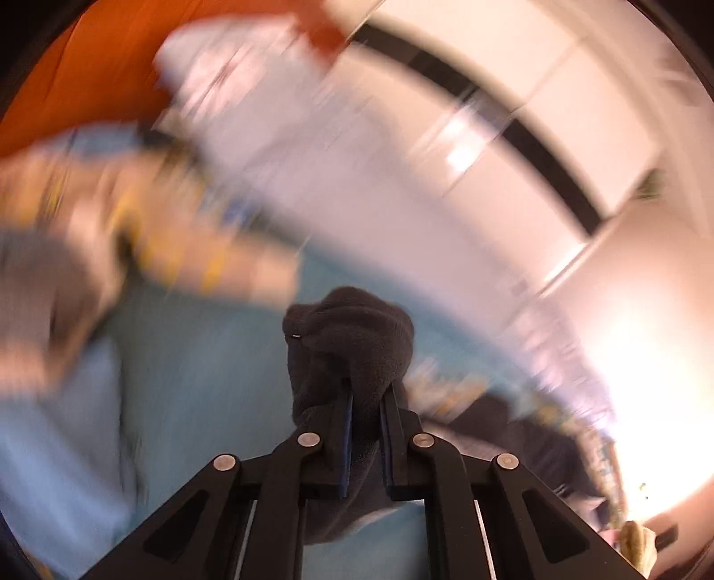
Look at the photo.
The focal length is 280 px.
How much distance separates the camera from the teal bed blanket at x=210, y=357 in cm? 22.0 centimeters
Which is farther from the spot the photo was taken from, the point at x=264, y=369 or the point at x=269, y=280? the point at x=269, y=280
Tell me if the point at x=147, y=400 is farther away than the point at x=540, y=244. no
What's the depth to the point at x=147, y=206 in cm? 22.5 centimeters
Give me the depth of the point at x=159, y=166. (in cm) 32.7 centimeters
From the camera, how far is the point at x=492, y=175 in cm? 136.6 centimeters
